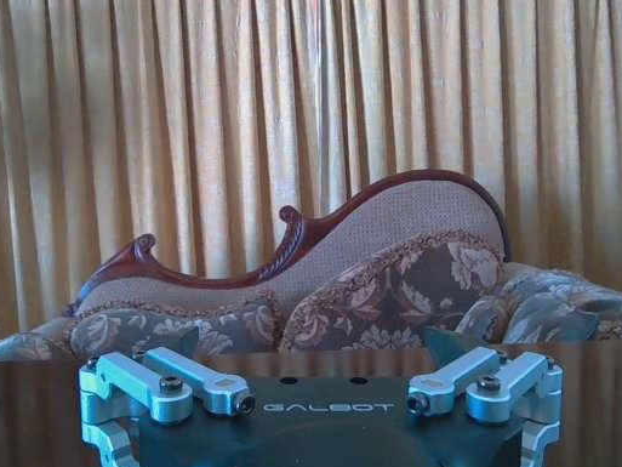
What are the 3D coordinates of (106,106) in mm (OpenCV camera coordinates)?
(-1016, -633, 2292)

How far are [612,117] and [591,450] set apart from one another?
2400 millimetres

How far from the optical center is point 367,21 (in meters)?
2.277

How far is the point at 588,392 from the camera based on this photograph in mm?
474

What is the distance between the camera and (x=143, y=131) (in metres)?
2.298

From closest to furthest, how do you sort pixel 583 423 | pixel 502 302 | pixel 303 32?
pixel 583 423
pixel 502 302
pixel 303 32

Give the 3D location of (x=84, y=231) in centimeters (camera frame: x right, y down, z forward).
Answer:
(-115.3, -1.3, 235.7)

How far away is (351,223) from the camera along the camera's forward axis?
1775 millimetres

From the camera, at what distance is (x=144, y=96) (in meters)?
2.284

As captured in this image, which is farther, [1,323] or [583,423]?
[1,323]

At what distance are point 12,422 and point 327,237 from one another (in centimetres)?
139.7

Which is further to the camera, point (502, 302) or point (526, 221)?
point (526, 221)

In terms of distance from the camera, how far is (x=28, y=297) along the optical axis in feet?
7.689

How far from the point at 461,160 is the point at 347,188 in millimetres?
571

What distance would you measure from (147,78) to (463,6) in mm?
1568

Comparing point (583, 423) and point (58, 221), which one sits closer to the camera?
point (583, 423)

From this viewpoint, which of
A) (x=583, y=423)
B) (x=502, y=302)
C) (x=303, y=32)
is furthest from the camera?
(x=303, y=32)

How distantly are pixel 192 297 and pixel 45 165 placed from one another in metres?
1.218

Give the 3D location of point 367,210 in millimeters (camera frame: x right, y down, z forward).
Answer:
(210, -86, 1771)

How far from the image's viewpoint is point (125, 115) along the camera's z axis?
7.537 feet

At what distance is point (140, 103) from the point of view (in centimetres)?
228.9

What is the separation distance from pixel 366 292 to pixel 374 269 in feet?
0.256

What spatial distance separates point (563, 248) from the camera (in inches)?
91.51
